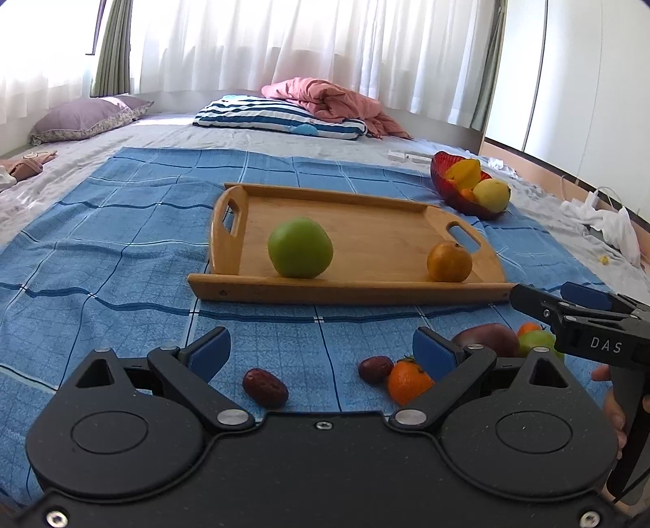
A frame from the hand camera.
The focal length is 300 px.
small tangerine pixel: 406,382
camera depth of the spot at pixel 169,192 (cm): 42.7
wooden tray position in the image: 366,207
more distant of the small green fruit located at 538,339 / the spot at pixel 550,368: small green fruit located at 538,339
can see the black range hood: no
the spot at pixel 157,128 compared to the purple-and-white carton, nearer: no purple-and-white carton visible
